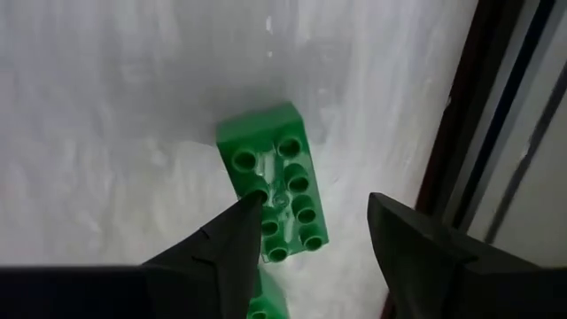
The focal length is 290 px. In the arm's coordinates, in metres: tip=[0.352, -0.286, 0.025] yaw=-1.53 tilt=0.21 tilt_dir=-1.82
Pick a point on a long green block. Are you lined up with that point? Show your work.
Long green block: pixel (265, 168)
Spot straight below the gripper: (307, 203)
Error right in the image ≈ -0.015 m
Error up in the image ≈ 0.015 m
Image right, in the arm's axes = (cos(yaw), sin(yaw)) = (cos(-1.53), sin(-1.53)) = (0.041, -0.999)
Image up, in the arm's axes = (-sin(yaw), cos(yaw)) = (0.999, 0.041)
Move = error right · image right + error up · image up = -0.015 · (0.041, -0.999) + 0.015 · (0.999, 0.041) = (0.014, 0.016) m
New position = tip + move = (0.352, -0.286) + (0.014, 0.016) = (0.366, -0.270) m
Distance to move = √(0.014² + 0.016²) = 0.021 m
Lined up (within 0.02 m)? 0.021 ≥ 0.02, so no
